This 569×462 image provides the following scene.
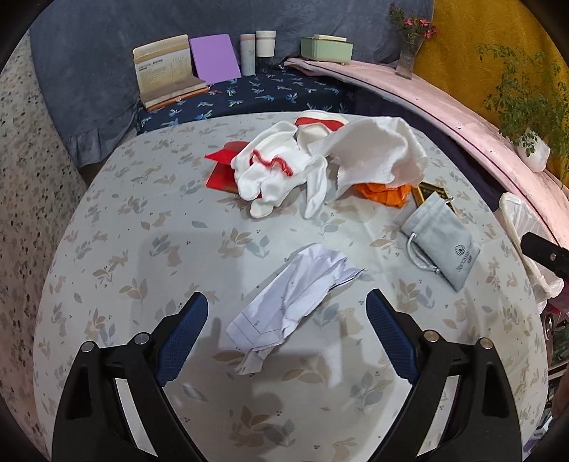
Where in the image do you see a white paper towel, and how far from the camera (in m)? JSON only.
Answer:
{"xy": [377, 156], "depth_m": 0.189}

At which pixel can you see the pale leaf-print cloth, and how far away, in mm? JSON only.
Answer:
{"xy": [125, 249], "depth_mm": 185}

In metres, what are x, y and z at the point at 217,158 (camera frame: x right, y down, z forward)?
(-0.070, -0.075, 0.213)

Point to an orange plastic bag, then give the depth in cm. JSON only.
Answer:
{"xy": [386, 190], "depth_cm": 22.4}

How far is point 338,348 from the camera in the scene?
0.463ft

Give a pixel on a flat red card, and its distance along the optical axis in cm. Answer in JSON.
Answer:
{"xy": [222, 171], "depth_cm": 24.7}

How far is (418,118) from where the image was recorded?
1.766ft

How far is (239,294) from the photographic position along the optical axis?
16.5 centimetres

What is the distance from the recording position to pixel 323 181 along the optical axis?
212 millimetres

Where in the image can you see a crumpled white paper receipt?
(292, 295)

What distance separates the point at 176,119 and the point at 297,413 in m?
0.577

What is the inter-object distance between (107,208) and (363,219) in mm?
320

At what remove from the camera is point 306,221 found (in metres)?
0.211

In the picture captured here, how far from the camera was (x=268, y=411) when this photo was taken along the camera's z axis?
0.366 ft

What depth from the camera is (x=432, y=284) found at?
17.1 centimetres

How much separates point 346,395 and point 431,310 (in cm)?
10.5

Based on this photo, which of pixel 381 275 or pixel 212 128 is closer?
pixel 381 275

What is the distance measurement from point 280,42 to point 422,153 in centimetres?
90.8

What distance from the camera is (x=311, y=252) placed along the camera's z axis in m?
0.168

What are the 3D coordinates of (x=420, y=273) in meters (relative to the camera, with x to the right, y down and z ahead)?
(0.129, 0.041, 0.178)

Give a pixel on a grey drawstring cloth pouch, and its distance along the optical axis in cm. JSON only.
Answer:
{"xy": [443, 242], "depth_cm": 18.2}

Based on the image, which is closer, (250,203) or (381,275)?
(381,275)

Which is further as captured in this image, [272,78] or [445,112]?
[272,78]
